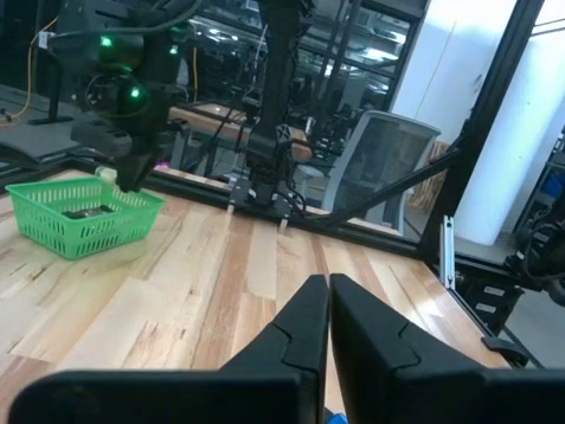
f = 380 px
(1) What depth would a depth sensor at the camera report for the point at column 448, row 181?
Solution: Roughly 29.5 inches
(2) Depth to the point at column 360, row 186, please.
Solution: Roughly 71.7 inches
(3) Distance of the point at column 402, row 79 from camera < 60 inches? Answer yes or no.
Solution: No
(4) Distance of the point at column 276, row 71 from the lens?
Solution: Roughly 25.9 inches
